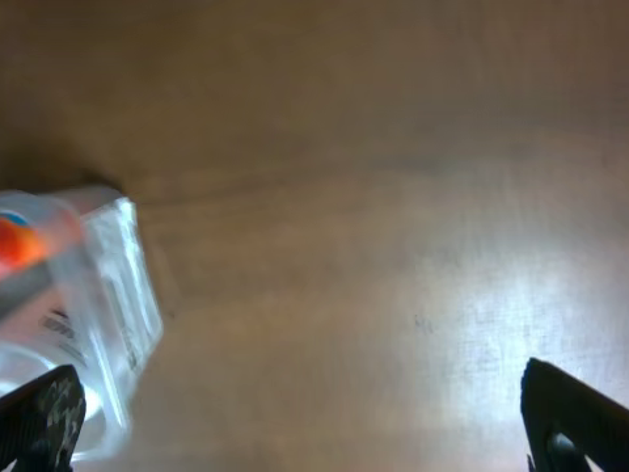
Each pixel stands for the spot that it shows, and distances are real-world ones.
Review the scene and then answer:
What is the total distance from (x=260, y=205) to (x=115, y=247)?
0.293ft

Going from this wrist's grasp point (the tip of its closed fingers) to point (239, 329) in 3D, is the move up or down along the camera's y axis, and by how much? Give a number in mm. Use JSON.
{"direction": "down", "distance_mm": 31}

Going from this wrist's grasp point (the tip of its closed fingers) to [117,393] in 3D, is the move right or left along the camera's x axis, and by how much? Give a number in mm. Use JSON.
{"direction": "left", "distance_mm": 89}

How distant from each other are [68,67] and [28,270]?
138 millimetres

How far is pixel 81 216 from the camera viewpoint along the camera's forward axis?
7.96 inches

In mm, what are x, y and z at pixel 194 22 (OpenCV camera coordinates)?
(-69, -123, 240)

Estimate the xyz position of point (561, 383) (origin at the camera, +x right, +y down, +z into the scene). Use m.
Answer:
(0.045, 0.027, 0.081)

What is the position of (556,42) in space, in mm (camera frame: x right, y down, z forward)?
(136, -109, 247)

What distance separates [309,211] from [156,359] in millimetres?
154

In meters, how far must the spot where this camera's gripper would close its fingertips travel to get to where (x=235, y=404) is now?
0.239

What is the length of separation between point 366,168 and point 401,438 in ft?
0.664

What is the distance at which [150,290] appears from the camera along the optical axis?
269mm

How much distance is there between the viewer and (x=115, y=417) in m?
0.197

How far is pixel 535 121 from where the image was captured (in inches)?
10.19

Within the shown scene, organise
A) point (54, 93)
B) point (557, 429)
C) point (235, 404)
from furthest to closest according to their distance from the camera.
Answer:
point (235, 404) > point (54, 93) > point (557, 429)

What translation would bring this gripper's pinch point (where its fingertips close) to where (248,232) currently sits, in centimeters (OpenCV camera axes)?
(-3.7, -3.7, 17.9)

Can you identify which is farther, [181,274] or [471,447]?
[471,447]

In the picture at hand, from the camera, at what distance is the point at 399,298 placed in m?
0.289

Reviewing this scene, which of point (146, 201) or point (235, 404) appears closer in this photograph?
point (146, 201)

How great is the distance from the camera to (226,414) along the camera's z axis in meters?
0.312

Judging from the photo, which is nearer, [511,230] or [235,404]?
[511,230]

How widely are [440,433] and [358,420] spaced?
6.2cm

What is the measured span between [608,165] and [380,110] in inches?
5.60

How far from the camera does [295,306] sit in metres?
0.289

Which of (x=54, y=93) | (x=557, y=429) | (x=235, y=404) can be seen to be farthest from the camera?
(x=235, y=404)

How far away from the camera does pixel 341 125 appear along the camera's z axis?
0.257 m

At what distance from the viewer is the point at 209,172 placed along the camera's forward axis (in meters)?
0.263
